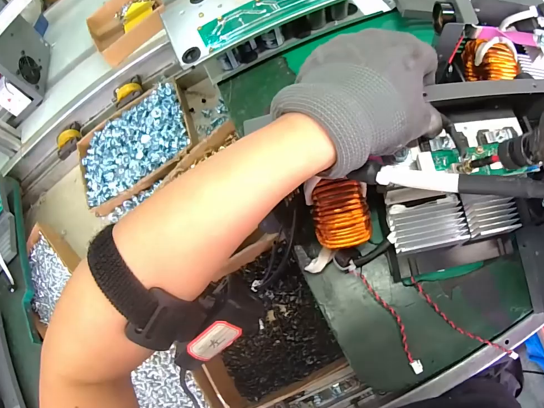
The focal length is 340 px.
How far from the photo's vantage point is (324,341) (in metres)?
0.396

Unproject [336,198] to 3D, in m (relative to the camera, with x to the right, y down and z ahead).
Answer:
(0.053, -0.004, 0.278)

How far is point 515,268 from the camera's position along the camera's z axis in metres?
0.306

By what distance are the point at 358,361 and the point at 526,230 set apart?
0.800 ft

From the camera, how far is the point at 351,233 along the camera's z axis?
28.3 centimetres

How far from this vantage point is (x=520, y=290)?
0.299 metres

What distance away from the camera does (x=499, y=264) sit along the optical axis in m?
0.312

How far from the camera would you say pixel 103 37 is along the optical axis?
1.771ft

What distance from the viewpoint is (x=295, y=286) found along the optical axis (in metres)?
0.434

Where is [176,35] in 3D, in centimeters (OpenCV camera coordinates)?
(-13.9, -22.8, 41.6)

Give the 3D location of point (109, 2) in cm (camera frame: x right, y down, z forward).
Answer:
(-36.4, -42.0, 57.0)

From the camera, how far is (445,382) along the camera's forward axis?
0.962ft

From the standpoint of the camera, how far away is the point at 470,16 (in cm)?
24.4
